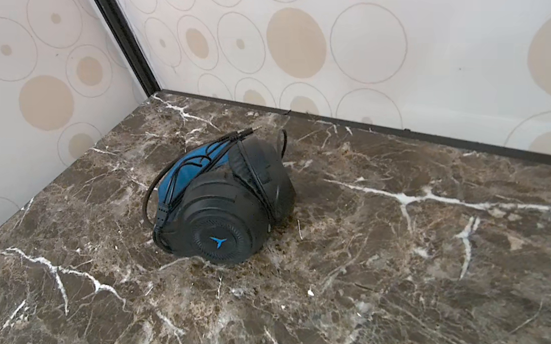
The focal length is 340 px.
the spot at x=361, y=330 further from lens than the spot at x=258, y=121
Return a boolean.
False

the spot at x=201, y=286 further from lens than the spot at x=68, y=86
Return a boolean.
False

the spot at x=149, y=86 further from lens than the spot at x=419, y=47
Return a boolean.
True

